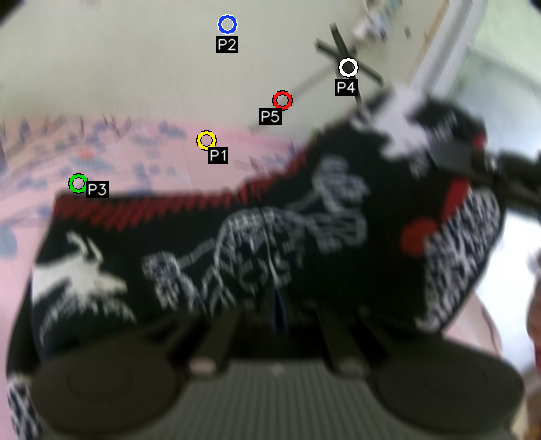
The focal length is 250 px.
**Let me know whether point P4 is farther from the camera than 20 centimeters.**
Yes.

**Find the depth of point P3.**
19.4 centimeters.

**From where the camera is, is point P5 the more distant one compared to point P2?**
Yes.

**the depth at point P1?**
40.4 centimeters.

